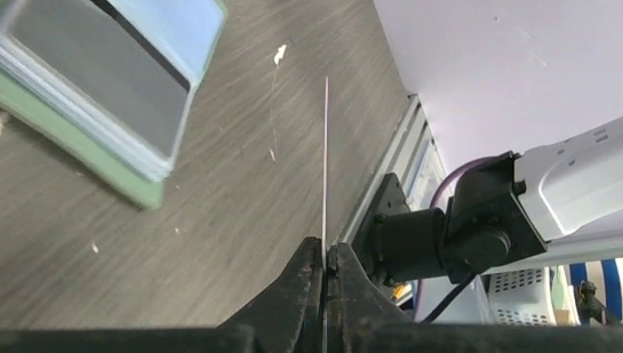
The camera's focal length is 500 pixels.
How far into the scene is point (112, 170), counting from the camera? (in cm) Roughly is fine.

23 centimetres

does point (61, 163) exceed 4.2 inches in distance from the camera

yes

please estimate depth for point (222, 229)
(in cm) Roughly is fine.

29 centimetres

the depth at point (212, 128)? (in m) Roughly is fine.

0.30 metres

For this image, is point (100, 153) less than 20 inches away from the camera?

yes

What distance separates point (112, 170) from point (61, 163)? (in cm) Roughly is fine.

2 centimetres

